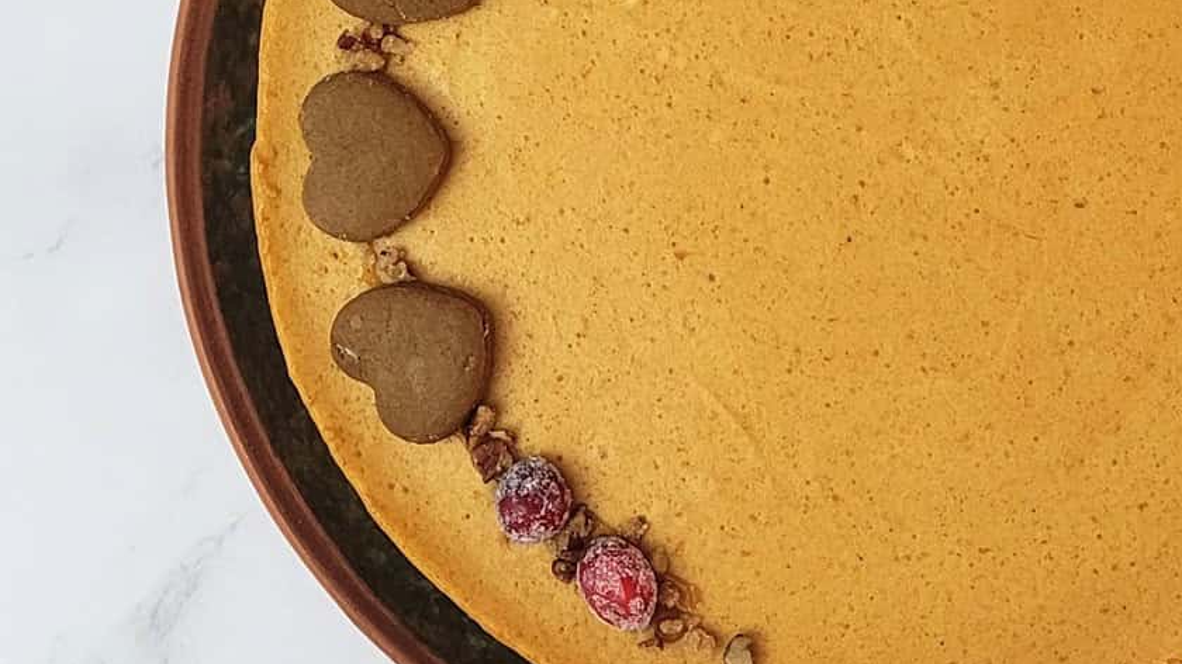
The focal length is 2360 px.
Prompt: Am I right that the heart-shaped cookie located at (369,154) is wider than 6 centimeters?
Response: No

Prompt: What's the camera's distance to the round pumpkin mousse cake?
Response: ~46.8 centimeters

